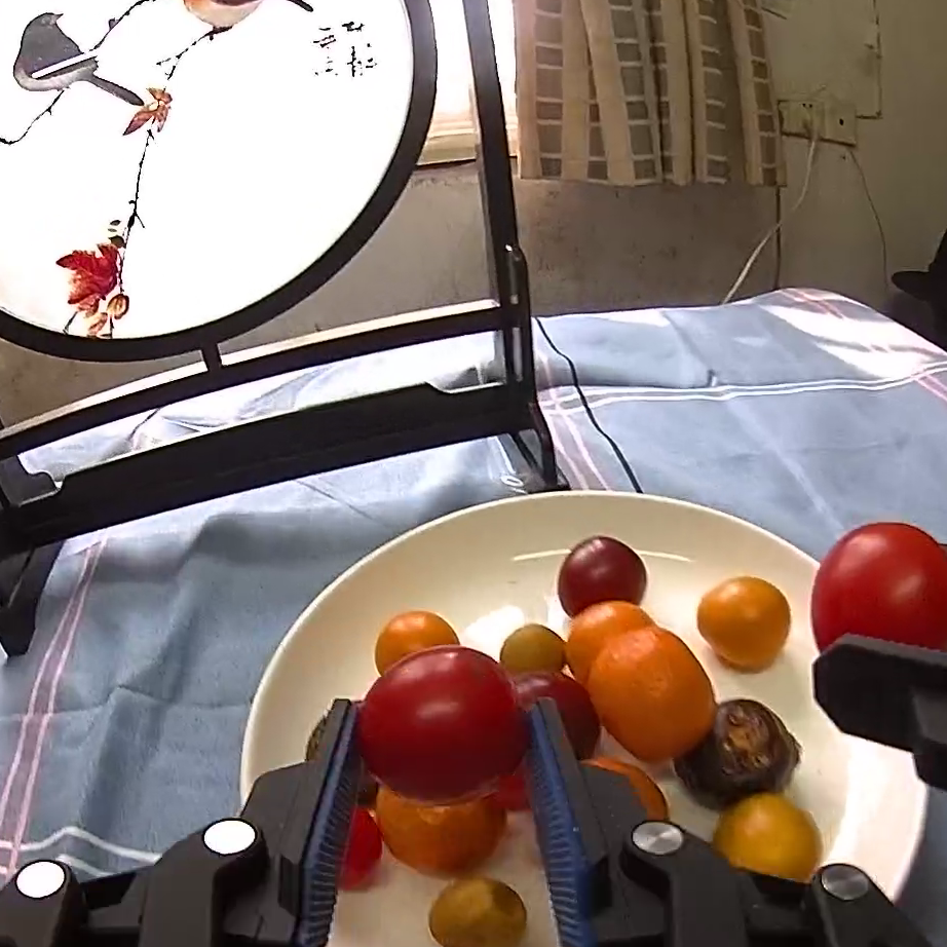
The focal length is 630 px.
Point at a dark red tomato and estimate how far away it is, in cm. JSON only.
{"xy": [886, 580], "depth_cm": 8.3}
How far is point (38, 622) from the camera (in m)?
0.339
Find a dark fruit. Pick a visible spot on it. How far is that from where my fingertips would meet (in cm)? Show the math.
Where the fingertips would meet: at (439, 728), depth: about 13.1 cm
Dark fruit: at (601, 567), depth: about 25.9 cm
Ahead = object depth - fingertip depth = 25.9 - 13.1 = 12.8 cm
Right of the fingertips: about 6.7 cm
Down from the fingertips: about -3.3 cm
Distance = sqrt(ahead^2 + right^2 + down^2) = sqrt(12.8^2 + 6.7^2 + (-3.3)^2) = 14.8 cm
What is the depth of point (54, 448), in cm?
49.4
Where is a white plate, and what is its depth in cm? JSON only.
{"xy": [481, 567], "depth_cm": 29.9}
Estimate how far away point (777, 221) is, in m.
0.894
